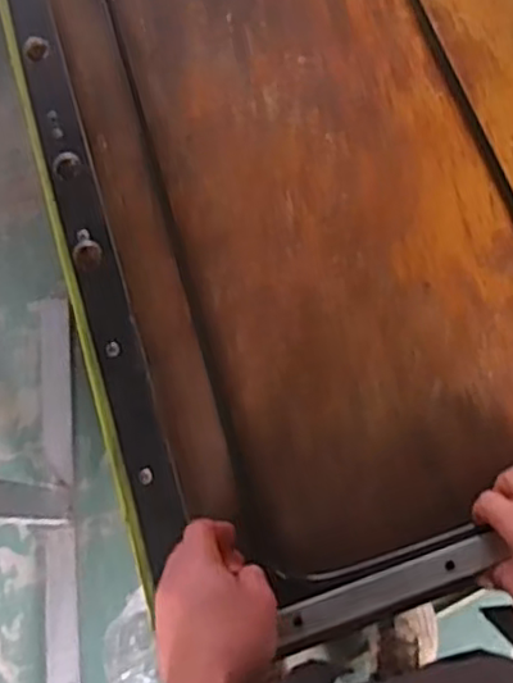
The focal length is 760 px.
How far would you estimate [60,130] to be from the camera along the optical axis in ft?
2.604

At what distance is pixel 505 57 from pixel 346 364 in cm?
38.0

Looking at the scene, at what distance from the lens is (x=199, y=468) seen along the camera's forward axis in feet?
2.271

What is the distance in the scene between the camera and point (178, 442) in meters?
0.702

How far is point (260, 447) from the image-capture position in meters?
0.694

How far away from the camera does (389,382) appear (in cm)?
69.9

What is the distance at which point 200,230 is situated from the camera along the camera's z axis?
75.6cm

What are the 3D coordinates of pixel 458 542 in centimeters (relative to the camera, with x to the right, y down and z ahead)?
(17.1, 16.8, 64.7)

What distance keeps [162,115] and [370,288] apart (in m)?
0.289

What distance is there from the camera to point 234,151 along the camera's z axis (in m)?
0.781

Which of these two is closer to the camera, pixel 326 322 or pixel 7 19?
pixel 326 322

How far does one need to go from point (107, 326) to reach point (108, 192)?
0.471 feet

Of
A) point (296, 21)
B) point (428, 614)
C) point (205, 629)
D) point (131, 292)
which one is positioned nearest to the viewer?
point (205, 629)

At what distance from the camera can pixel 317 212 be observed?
0.755 metres

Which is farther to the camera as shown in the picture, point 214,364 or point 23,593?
point 23,593

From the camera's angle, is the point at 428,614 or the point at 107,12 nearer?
the point at 107,12

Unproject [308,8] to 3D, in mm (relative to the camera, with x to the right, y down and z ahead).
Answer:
(58, -375, 823)

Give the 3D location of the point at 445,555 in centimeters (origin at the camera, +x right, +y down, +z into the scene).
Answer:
(15.8, 17.6, 64.1)

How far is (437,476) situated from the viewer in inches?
26.43

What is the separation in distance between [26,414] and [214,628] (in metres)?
1.061

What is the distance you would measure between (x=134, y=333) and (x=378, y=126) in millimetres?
327

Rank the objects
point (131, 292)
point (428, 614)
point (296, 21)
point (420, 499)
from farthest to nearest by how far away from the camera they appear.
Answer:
point (428, 614) > point (296, 21) > point (131, 292) > point (420, 499)

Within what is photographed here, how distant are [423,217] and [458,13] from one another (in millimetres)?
253
